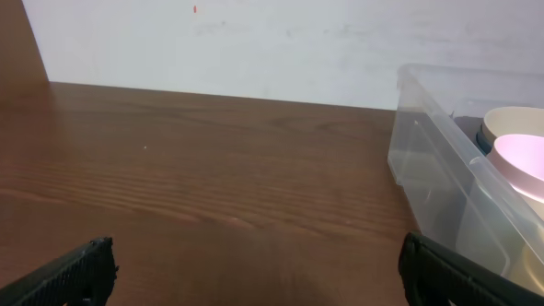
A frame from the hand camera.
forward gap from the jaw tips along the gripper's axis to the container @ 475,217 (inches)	3.9
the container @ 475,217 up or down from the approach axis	down
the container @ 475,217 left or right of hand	right
